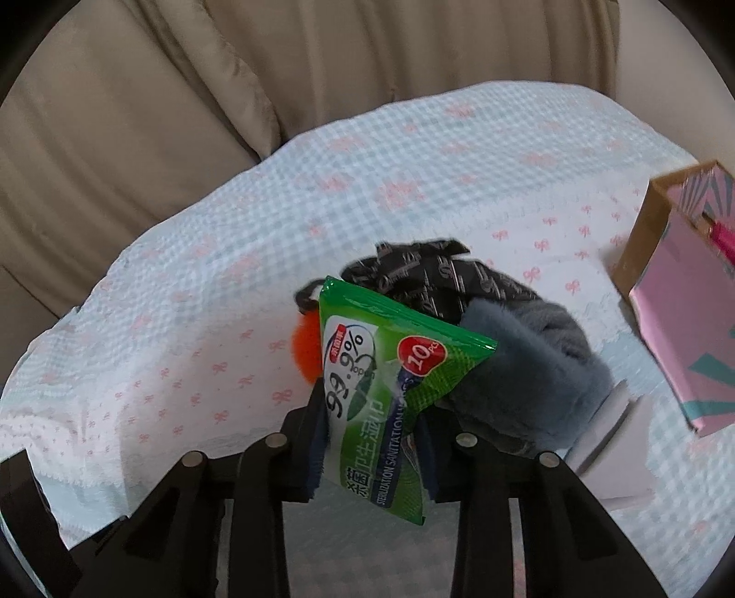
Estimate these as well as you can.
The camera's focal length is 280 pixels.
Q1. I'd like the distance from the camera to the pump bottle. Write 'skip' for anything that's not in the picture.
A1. skip

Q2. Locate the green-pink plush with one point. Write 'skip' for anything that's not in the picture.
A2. skip

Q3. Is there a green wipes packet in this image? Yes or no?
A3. yes

